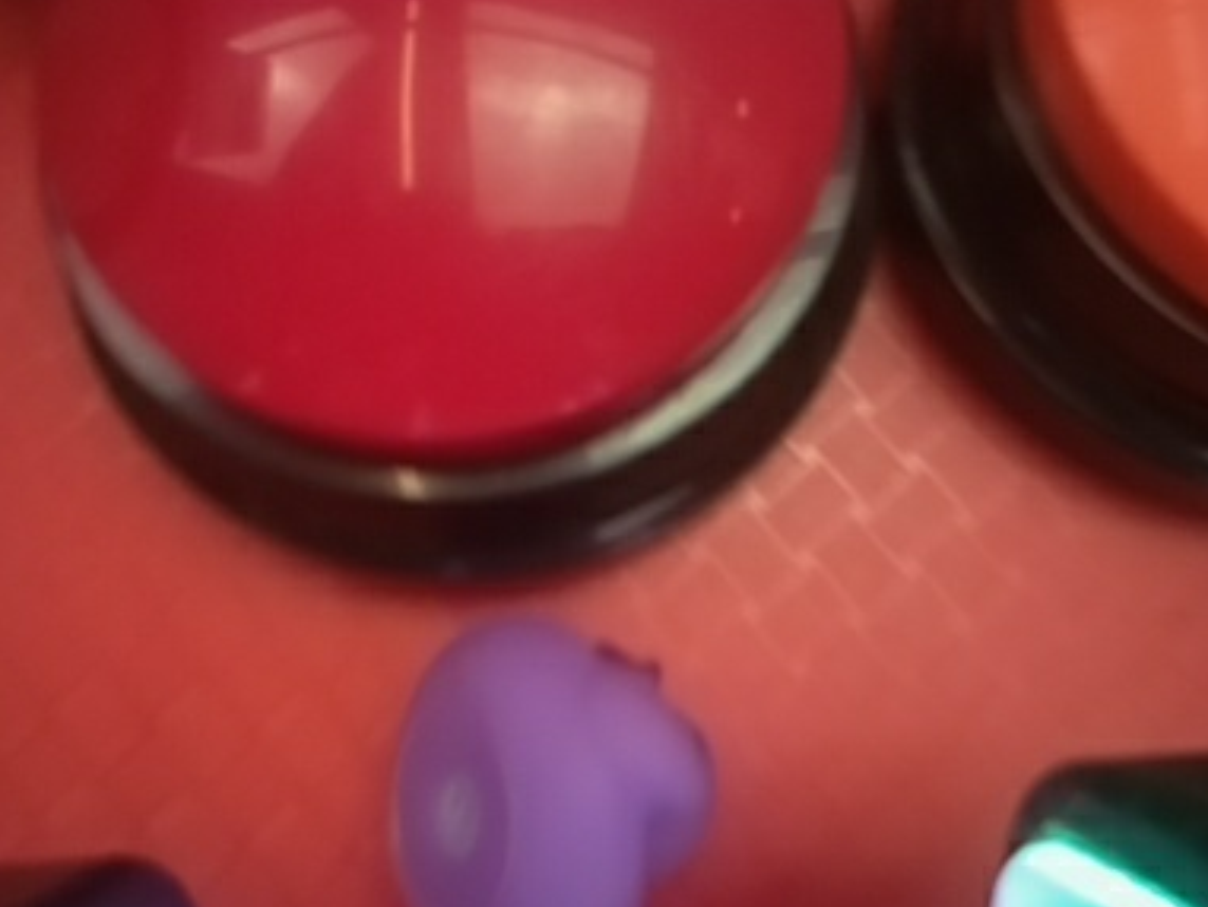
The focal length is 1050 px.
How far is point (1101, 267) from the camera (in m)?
0.093
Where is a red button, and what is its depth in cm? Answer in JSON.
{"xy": [442, 93], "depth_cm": 7.9}
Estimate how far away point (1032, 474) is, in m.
0.114
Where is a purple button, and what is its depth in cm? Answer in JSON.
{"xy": [556, 788], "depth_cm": 8.4}
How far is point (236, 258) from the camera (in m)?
0.080
